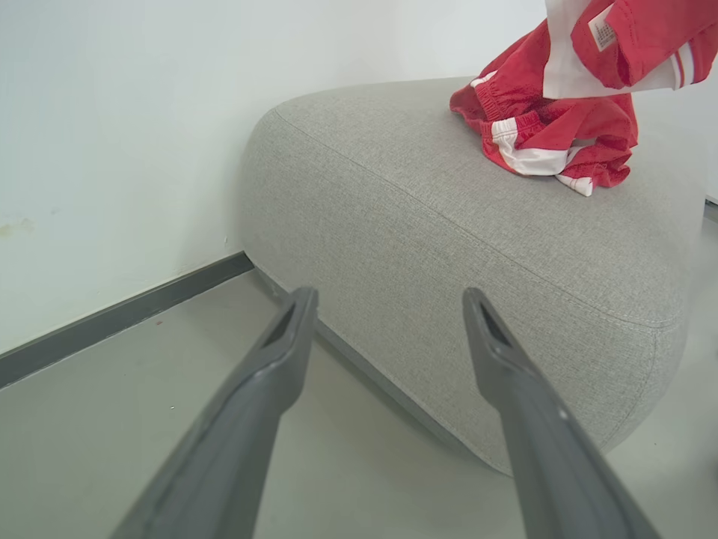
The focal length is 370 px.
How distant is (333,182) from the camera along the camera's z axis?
1.349 feet

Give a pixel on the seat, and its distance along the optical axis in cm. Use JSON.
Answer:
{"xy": [429, 218], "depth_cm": 36.0}

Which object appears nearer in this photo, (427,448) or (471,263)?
(471,263)

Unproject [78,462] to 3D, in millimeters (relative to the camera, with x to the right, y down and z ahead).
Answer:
(-332, 228, 424)

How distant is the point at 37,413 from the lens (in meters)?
0.456

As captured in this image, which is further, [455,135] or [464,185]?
[455,135]

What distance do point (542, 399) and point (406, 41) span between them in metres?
0.757

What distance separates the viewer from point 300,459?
1.539 feet

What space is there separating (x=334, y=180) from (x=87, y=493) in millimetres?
450

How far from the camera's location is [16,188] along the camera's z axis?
383 millimetres

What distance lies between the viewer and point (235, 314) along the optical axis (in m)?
0.629

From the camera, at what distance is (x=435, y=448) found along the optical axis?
19.98 inches

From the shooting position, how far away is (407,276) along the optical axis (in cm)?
37.5

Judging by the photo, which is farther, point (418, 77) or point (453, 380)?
point (418, 77)

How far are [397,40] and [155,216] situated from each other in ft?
1.680

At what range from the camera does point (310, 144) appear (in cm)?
43.2

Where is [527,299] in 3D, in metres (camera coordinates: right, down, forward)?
(0.152, 0.027, 0.315)

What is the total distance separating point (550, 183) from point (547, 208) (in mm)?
46
